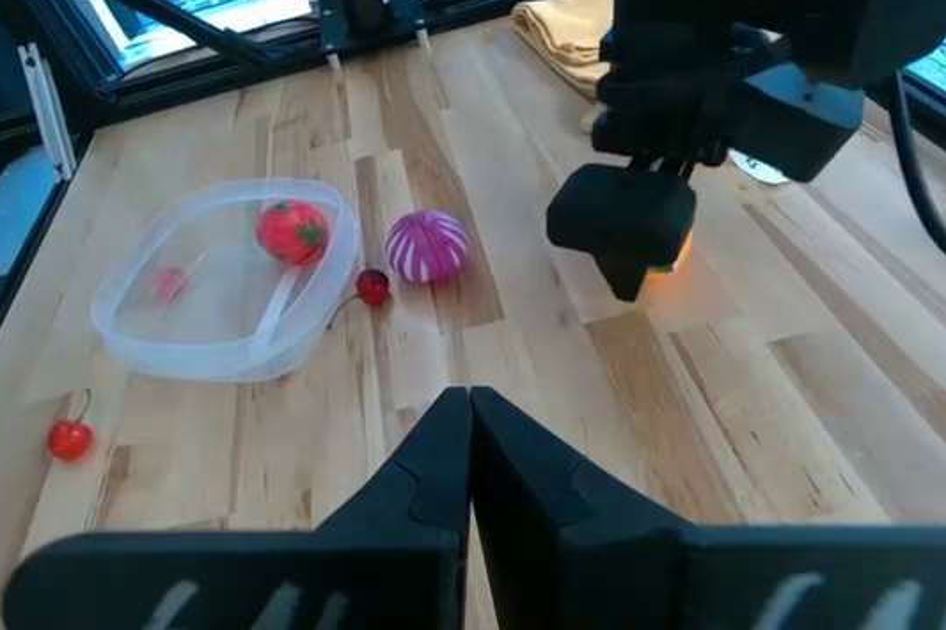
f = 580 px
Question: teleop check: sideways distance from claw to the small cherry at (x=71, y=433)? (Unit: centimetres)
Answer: 23.1 cm left

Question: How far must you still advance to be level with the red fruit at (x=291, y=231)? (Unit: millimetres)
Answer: 321 mm

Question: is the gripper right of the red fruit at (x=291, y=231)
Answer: Yes

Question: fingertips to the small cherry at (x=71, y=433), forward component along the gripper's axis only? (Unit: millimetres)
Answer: 217 mm

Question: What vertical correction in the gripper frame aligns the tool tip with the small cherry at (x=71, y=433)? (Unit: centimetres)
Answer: 14.4 cm down

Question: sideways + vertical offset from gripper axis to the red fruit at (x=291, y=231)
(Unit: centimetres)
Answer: 10.4 cm left, 3.8 cm down

